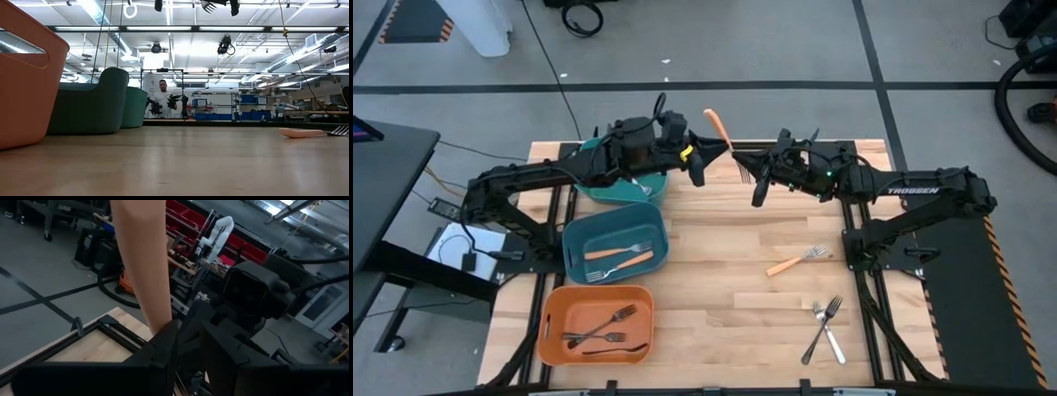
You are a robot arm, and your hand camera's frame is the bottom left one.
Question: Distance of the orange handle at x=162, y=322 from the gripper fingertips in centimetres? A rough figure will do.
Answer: ~2 cm.

